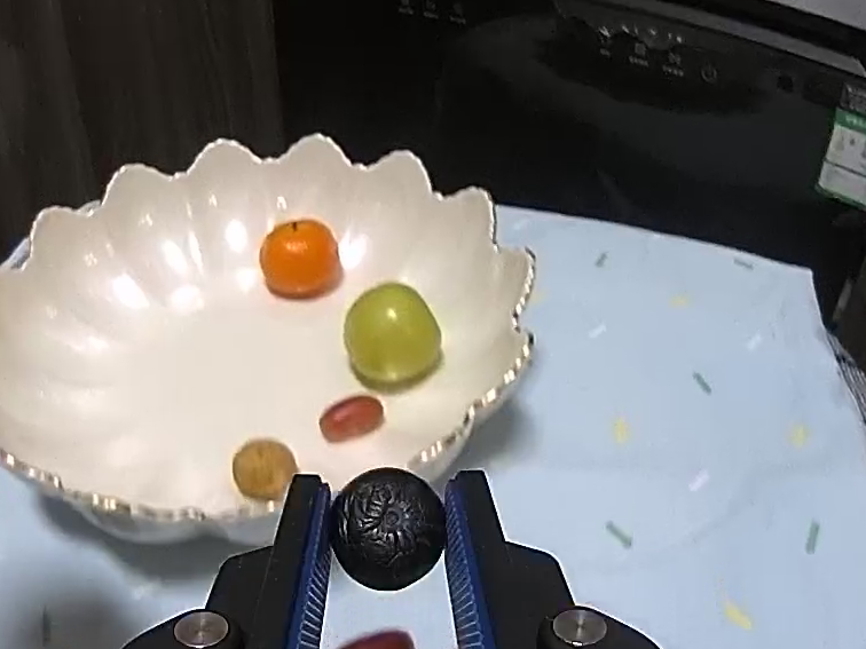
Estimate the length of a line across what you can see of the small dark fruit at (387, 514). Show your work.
True size: about 2.1 cm
Opposite edges: (387, 468), (387, 590)
Apparent size = 590 - 468 = 122 px
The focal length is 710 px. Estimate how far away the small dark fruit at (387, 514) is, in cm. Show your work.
Depth = focal length * true size / apparent size = 710 * 2.1 / 122 = 12.2 cm
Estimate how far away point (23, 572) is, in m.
0.270
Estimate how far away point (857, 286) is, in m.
0.445
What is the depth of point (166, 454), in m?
0.319
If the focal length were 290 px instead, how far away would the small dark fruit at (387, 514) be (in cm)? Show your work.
Depth = focal length * true size / apparent size = 290 * 2.1 / 122 = 5.0 cm
